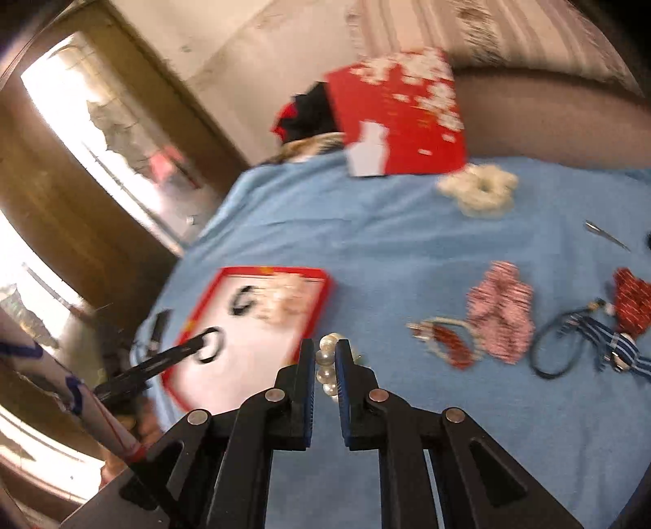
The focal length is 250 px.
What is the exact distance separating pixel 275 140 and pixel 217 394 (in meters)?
1.094

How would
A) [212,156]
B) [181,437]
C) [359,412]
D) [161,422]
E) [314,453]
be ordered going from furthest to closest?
1. [212,156]
2. [161,422]
3. [314,453]
4. [359,412]
5. [181,437]

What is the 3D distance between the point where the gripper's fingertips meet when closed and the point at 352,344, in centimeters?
16.1

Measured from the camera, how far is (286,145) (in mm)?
693

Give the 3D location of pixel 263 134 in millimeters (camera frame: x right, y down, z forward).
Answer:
(-275, -697, 1026)

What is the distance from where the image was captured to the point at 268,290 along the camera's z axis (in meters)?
0.346

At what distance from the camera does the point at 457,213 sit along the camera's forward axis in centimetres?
30.8

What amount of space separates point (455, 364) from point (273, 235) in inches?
16.30

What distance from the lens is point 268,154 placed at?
1132mm

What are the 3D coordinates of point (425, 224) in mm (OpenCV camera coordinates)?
(148, -80, 327)

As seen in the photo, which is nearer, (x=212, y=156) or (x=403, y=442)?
(x=403, y=442)

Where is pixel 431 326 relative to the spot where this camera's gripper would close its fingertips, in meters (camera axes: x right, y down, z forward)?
(0.116, 0.013, 0.116)

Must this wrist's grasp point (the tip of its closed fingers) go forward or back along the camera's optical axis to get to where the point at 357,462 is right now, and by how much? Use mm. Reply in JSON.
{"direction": "forward", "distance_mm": 64}

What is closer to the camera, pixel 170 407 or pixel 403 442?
pixel 403 442

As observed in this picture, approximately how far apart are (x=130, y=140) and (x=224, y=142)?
1.555ft

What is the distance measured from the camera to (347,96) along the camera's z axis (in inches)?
14.81

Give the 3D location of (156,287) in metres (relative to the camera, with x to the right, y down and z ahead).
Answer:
(-0.709, 0.030, 0.908)

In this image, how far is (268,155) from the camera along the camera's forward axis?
3.738ft

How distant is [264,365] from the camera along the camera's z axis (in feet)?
1.029

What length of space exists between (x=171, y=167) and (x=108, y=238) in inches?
16.32

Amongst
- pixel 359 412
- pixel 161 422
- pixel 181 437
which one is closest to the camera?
pixel 181 437

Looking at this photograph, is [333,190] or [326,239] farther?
[333,190]

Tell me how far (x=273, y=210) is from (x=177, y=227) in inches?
25.55

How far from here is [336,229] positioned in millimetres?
414

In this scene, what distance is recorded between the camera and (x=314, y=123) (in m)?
0.641

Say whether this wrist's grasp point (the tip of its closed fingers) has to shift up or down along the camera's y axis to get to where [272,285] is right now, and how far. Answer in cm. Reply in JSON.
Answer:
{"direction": "up", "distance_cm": 3.0}

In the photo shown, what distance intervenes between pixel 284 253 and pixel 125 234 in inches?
31.93
